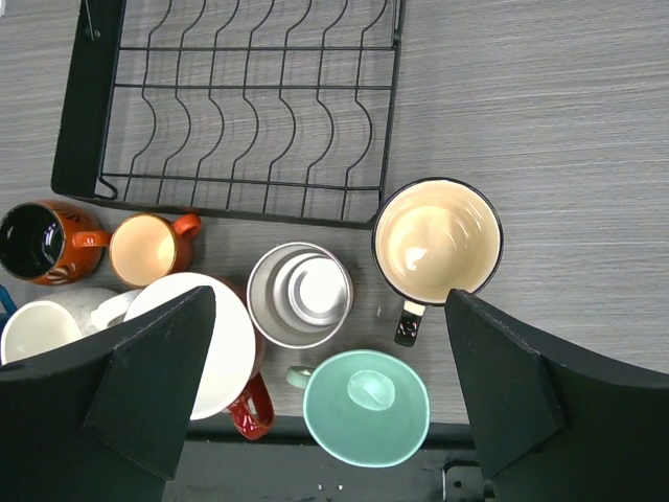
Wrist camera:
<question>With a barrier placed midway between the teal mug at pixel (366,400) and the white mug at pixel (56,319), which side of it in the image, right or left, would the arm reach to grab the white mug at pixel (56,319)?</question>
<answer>left</answer>
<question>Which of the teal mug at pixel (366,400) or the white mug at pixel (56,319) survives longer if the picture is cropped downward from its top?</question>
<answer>the teal mug</answer>
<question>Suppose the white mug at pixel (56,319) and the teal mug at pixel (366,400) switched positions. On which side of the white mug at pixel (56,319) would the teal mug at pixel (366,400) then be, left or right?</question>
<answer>left</answer>
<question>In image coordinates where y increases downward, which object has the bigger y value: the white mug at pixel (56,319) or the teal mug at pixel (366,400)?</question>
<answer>the teal mug</answer>
